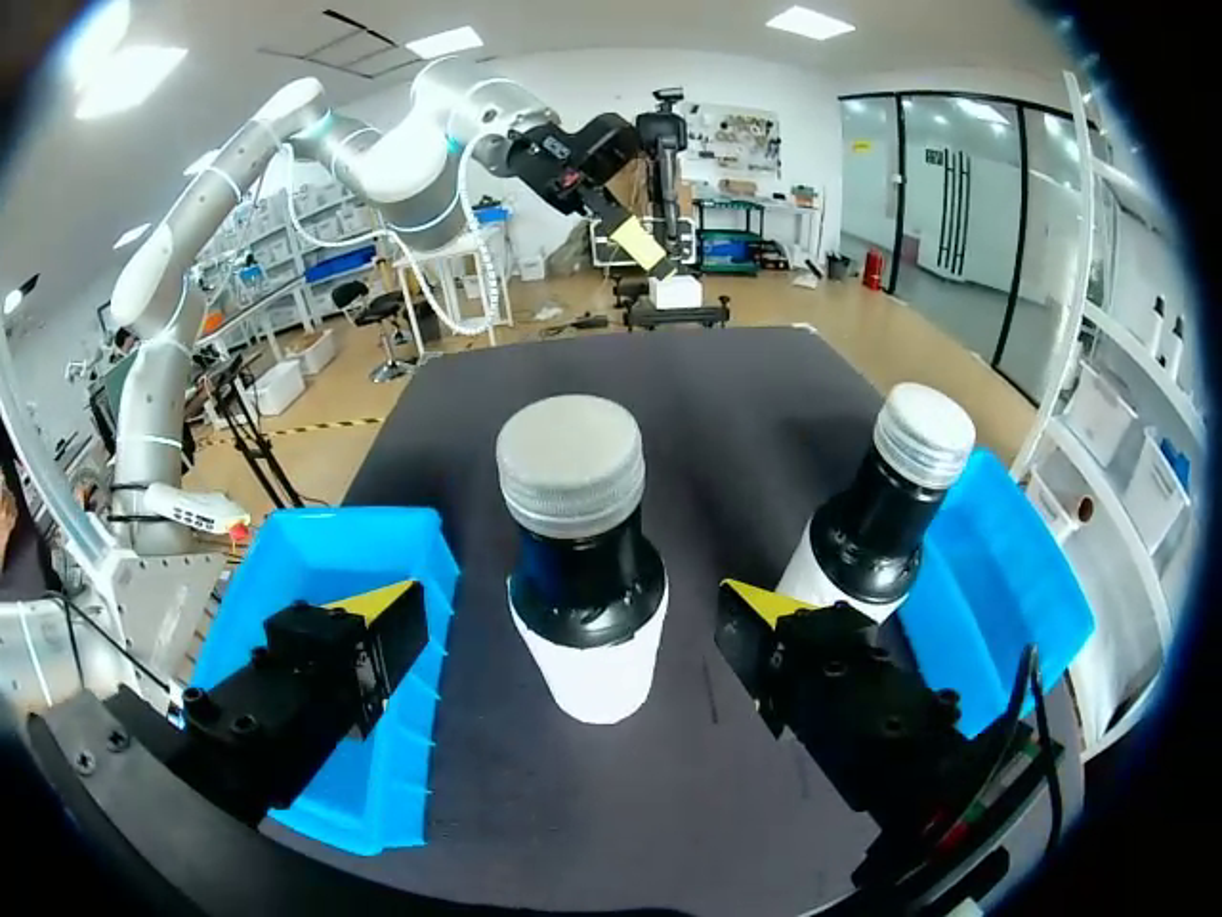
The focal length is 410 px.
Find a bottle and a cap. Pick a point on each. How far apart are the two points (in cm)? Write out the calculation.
Bottle: at (587, 581), depth: about 11.4 cm
Cap: at (569, 459), depth: about 9.7 cm
Difference in the image plane: about 3.6 cm
Depth difference = 11.4 - 9.7 = 1.7 cm
Distance = sqrt(difference in the image plane^2 + depth difference^2) = sqrt(3.6^2 + 1.7^2) = 4.0 cm
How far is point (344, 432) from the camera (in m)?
1.822
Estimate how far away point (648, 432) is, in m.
0.429
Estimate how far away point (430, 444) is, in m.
0.440
